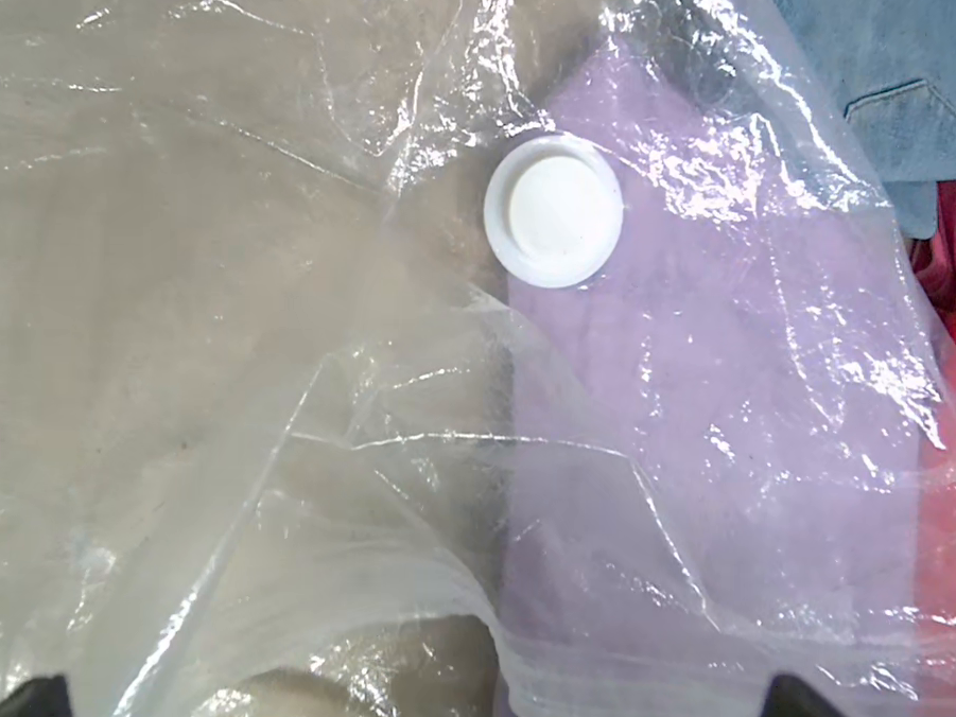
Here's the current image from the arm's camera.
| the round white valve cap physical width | 5.8 centimetres |
